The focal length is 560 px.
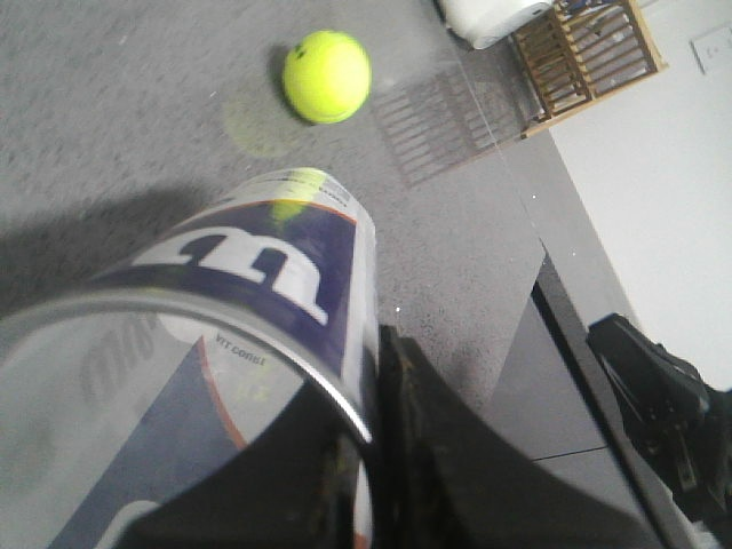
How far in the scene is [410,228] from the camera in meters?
0.549

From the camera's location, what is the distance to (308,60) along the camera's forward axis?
400 millimetres

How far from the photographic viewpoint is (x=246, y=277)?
0.103m

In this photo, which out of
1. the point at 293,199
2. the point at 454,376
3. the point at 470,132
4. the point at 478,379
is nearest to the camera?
the point at 293,199

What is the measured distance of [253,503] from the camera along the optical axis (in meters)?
0.062

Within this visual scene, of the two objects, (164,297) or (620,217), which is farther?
(620,217)

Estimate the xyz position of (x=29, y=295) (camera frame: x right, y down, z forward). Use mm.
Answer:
(-138, 19, 231)

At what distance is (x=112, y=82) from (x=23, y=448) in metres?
0.239

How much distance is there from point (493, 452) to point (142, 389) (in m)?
0.106

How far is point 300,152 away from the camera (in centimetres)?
43.3

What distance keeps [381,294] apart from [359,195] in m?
0.091

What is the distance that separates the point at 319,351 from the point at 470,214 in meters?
0.630

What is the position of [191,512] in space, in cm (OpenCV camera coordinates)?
(-1.9, 2.8, 6.0)

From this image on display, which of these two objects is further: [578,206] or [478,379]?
[578,206]

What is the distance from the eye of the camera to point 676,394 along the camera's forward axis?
35.1cm

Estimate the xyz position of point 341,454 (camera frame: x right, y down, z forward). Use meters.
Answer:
(-0.004, 0.029, 0.078)

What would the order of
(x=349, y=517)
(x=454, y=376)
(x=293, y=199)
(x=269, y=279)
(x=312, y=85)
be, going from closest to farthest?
(x=349, y=517)
(x=269, y=279)
(x=293, y=199)
(x=312, y=85)
(x=454, y=376)

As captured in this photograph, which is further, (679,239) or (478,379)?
(679,239)

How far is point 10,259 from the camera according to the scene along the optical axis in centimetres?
23.0

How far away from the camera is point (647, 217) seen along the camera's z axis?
1367mm

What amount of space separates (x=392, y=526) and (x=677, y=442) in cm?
32.4

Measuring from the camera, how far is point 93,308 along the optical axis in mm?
89
